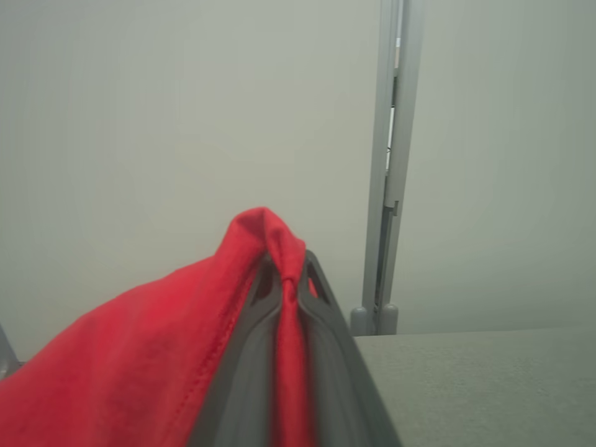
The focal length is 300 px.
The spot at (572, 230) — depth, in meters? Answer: 0.660 meters
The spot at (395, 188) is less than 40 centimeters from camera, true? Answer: no
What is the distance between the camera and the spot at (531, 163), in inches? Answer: 24.2 inches
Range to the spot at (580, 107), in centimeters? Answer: 57.7 centimeters
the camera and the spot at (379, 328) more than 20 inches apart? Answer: yes
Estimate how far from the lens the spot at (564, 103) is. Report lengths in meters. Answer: 0.575 meters
